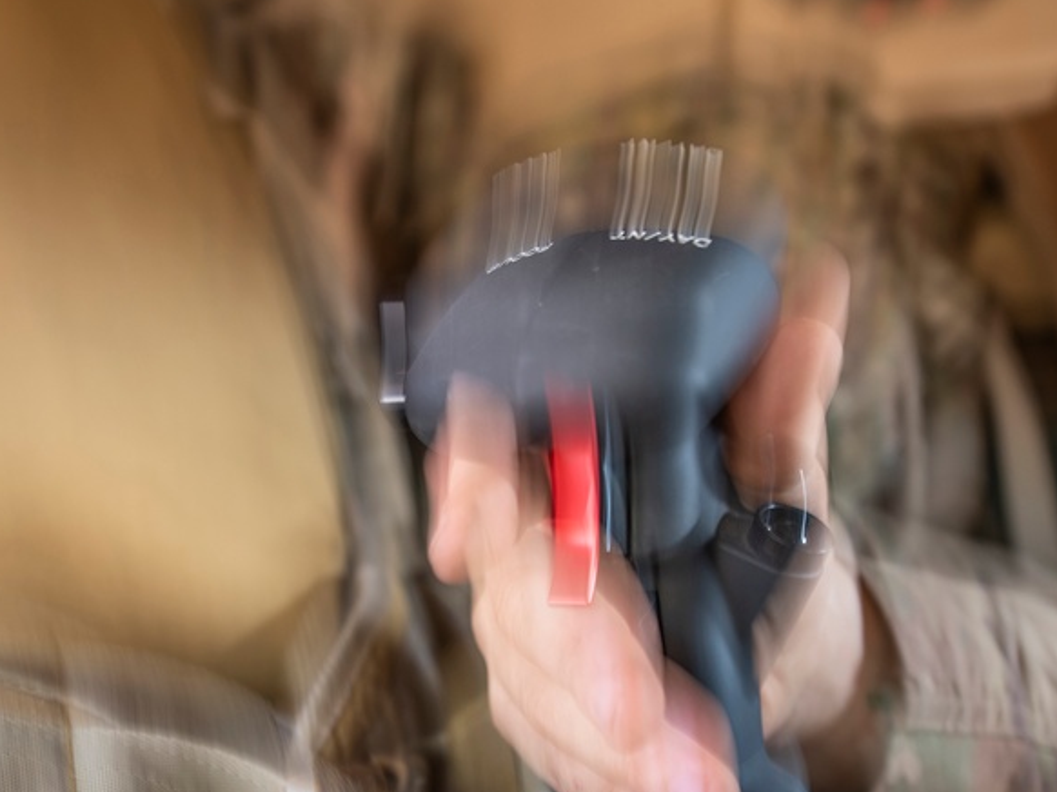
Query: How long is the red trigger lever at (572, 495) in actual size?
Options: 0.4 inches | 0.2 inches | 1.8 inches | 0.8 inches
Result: 1.8 inches
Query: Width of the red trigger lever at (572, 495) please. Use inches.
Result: 0.4 inches
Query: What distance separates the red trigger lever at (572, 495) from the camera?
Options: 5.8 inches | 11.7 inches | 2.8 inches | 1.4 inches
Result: 11.7 inches
